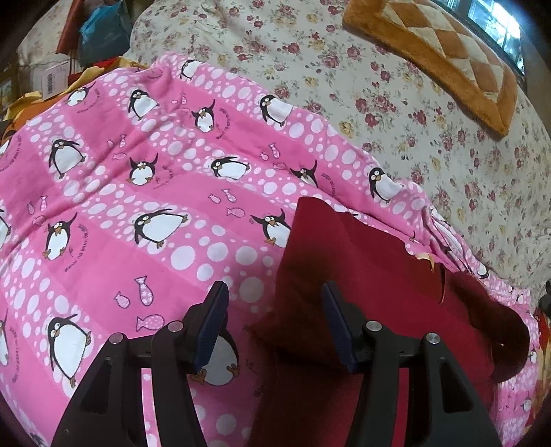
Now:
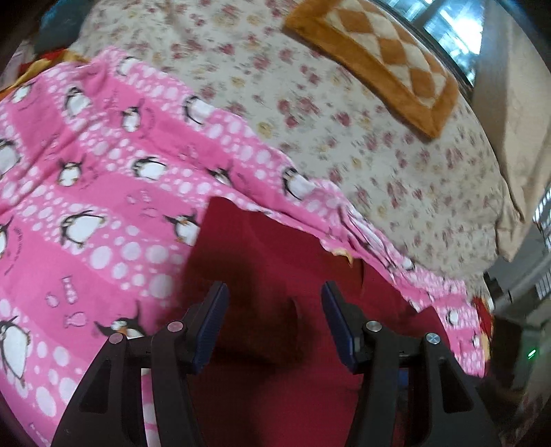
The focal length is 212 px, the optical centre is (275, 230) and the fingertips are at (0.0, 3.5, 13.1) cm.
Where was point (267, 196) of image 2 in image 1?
[353, 197]
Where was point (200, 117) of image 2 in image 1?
[279, 116]
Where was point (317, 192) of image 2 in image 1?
[403, 193]
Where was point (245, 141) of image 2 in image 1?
[329, 140]
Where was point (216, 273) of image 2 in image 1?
[310, 276]
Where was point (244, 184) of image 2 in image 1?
[330, 185]
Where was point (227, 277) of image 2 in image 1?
[317, 280]
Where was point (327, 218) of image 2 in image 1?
[412, 221]
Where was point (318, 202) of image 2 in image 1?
[404, 203]
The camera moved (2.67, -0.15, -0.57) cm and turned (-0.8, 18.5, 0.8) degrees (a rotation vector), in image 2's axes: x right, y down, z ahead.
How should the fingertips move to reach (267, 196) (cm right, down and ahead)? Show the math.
In image 1: (353, 197)
Lens distortion: too large to triangulate
Estimated depth: about 31.0 cm
Right of the camera = (x - centre x) * depth / focal length = (267 - 275) * 31.0 / 212 = -1.2 cm
Down from the camera = (y - centre y) * depth / focal length = (196 - 230) * 31.0 / 212 = -5.0 cm
From the fingertips = (right, down, depth) - fingertips = (-1.2, -5.0, 31.0) - (0.0, 3.5, 13.1) = (-1.2, -8.5, 17.9) cm
Is that point where the fingertips would close? no
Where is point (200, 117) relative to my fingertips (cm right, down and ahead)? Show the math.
In image 1: (279, 116)
Lens distortion: too large to triangulate
Estimated depth: about 26.3 cm
Right of the camera: about -10.9 cm
Down from the camera: about -16.5 cm
From the fingertips = (right, down, depth) - fingertips = (-10.9, -16.5, 26.3) - (0.0, 3.5, 13.1) = (-10.9, -20.0, 13.2) cm
Is that point where the fingertips would close? no
